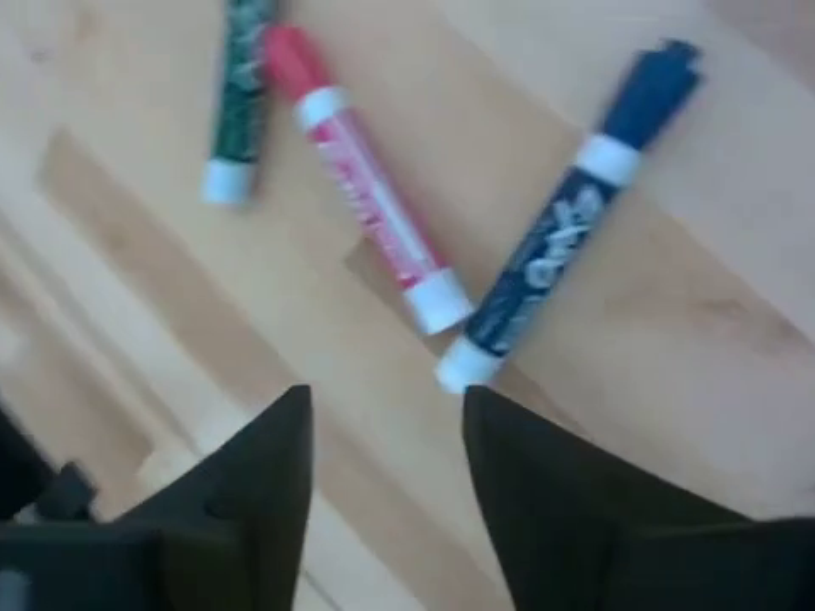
(1) If you want to line up with the green-capped marker at [240, 124], is it a left or a right move?
Solution: left
(2) how far in front of the tool tip is the green-capped marker at [240, 124], along the approach
Solution: 12.1 centimeters
(3) In the wrist cam, what up/down offset separates the end effector's pointing axis from the green-capped marker at [240, 124]?
Solution: 4.8 centimeters up
